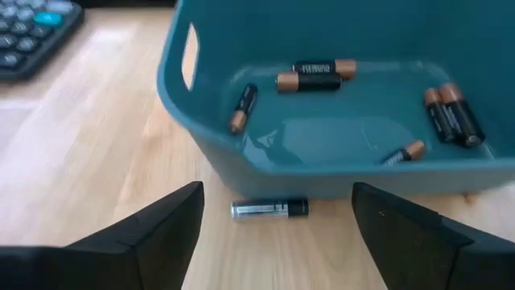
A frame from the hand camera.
- fingertip offset to the silver Energizer battery located at column 247, row 209 (centimeters; count left and up and forward as positive): 1.7, -2.2, 2.3
